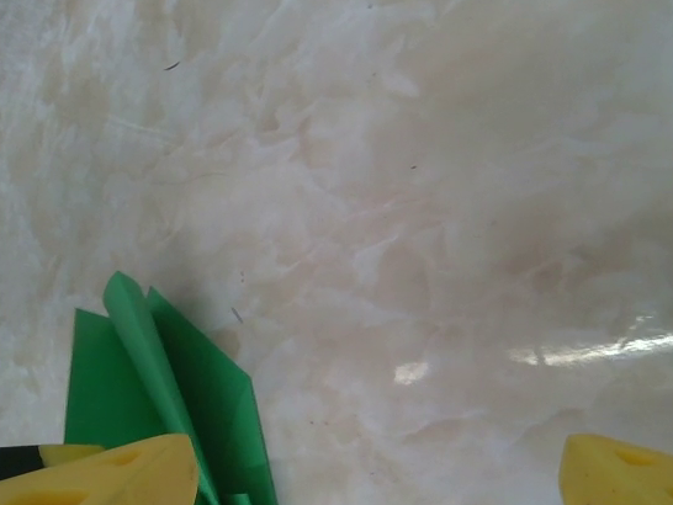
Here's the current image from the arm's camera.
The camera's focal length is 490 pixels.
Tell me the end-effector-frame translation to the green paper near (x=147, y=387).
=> left by 99 mm; down by 62 mm; forward by 98 mm
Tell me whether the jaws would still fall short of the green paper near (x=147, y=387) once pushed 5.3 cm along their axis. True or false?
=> true
